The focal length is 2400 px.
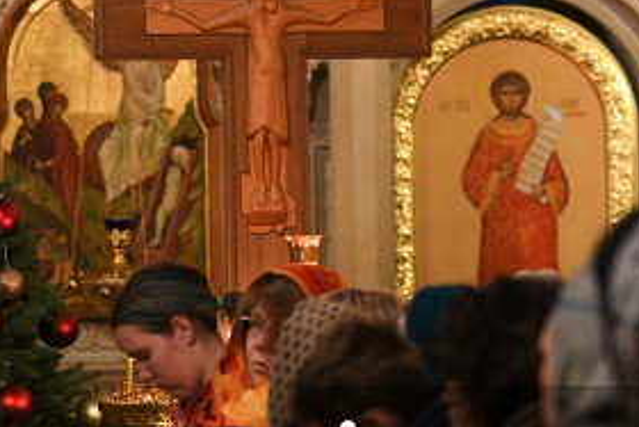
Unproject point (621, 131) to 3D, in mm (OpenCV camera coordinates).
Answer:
(1386, -376, 11064)

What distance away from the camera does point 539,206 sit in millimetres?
11071

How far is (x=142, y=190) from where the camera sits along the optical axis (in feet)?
34.8

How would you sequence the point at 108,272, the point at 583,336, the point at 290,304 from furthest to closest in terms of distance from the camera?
the point at 108,272
the point at 290,304
the point at 583,336

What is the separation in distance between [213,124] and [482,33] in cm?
137

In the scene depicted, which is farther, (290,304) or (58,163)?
(58,163)

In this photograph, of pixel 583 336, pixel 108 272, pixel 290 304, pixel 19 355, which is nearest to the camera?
pixel 583 336

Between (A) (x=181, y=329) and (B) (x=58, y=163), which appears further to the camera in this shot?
(B) (x=58, y=163)

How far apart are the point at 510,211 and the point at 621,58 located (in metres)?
0.88

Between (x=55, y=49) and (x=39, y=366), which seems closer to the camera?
(x=39, y=366)

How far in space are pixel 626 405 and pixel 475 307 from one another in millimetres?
722

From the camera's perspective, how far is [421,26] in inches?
340

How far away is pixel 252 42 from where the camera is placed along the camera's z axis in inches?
329

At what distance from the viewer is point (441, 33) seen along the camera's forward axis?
1102 cm

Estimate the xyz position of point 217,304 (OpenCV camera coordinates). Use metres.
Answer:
(-0.25, 0.23, 5.93)

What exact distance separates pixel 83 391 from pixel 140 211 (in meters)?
3.54

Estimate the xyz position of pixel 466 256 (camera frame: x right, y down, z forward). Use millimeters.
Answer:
(671, 198, 10965)

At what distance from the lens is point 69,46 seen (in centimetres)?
1061

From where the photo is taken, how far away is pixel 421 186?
1095cm

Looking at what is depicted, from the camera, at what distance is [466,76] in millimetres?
11074

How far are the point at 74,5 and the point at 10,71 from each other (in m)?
0.41

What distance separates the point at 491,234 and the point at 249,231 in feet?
9.86

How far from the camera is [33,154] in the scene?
10536mm
